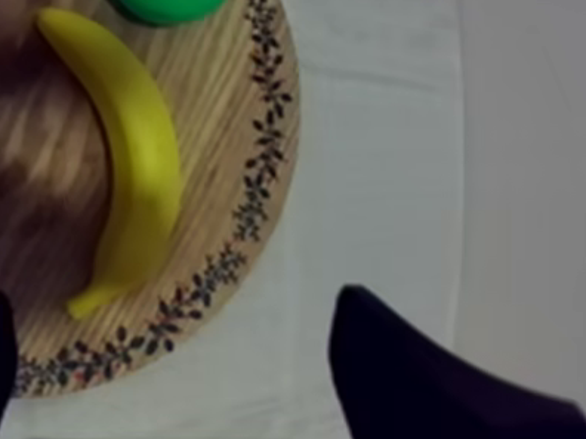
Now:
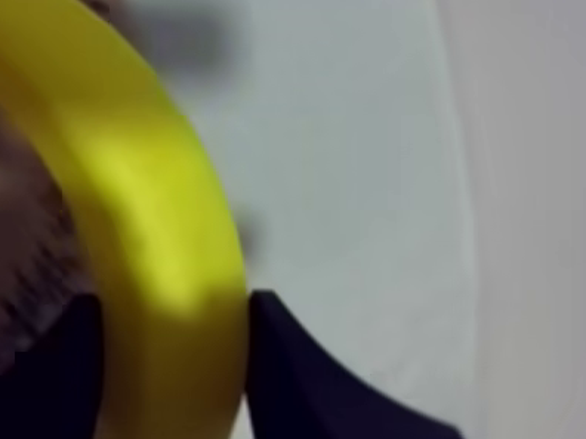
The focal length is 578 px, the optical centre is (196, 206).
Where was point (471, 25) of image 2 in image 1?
[485, 164]
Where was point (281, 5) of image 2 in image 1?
[378, 126]
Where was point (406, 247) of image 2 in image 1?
[414, 306]
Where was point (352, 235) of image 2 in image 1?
[386, 288]
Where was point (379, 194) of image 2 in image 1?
[406, 265]
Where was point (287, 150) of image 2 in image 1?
[363, 221]
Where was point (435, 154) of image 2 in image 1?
[444, 247]
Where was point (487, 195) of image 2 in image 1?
[471, 284]
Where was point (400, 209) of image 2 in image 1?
[416, 279]
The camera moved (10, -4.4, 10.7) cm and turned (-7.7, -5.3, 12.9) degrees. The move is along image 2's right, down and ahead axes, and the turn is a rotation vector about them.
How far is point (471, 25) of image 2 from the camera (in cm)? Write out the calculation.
Same point in image 1: (485, 164)
Lens distortion: too large to triangulate
Depth by eye ≈ 29.3 cm
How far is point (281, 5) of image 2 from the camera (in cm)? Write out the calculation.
Same point in image 1: (378, 126)
Lens distortion: too large to triangulate
Depth by eye ≈ 25.0 cm
